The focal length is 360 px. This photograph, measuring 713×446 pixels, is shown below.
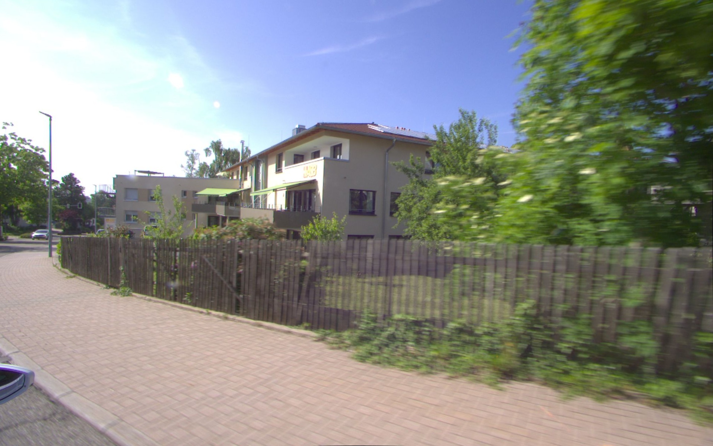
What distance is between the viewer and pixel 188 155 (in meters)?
69.6

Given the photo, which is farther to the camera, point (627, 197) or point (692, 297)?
point (627, 197)

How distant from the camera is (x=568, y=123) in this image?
179 inches

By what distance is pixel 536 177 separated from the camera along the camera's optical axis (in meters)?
4.36

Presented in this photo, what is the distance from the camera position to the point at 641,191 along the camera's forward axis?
309 cm

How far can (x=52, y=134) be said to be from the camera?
66.5ft

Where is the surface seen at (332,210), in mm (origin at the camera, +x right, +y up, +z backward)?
(-1588, 1186, -23342)

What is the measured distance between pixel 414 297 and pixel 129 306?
9.31 metres

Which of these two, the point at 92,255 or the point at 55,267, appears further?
the point at 55,267

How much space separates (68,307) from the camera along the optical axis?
7128 millimetres

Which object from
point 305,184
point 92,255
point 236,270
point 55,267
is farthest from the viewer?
point 305,184

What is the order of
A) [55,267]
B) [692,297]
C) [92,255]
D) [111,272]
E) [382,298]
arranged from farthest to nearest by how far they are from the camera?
[55,267]
[382,298]
[92,255]
[111,272]
[692,297]

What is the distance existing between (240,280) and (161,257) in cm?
220

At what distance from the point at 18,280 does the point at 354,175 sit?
56.0ft

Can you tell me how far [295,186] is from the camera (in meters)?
24.4

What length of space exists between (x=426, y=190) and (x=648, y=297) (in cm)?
1371

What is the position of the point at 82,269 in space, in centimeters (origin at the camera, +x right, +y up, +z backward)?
(-852, -119, -1134)

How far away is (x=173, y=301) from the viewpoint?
713 cm

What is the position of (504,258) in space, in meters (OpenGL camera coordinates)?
(1.55, -0.29, -3.83)

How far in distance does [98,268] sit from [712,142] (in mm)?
12440

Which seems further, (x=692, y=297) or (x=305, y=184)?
(x=305, y=184)

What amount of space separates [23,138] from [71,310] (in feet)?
192

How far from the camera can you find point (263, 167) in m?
34.9
